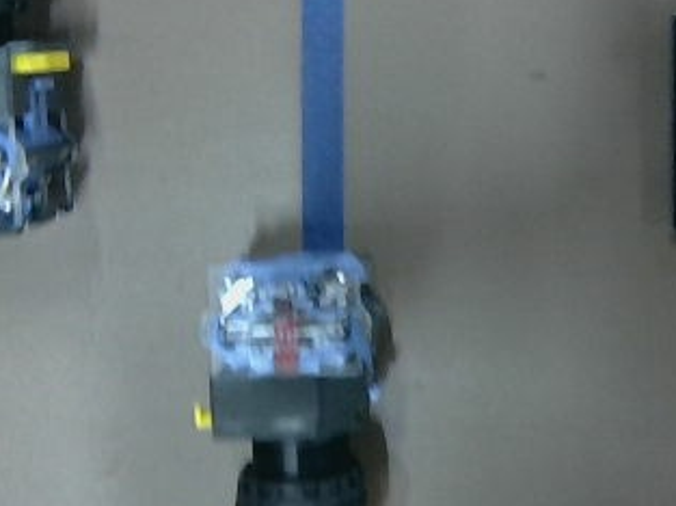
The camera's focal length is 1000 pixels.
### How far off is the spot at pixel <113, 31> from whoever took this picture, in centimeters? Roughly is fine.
About 24 cm

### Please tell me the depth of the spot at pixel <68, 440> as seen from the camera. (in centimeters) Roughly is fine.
About 26 cm

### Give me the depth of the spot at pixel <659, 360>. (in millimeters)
About 235 mm

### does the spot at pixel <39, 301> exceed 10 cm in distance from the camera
Yes

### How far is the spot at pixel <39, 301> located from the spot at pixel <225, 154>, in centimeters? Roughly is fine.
About 6 cm

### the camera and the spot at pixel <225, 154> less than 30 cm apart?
Yes

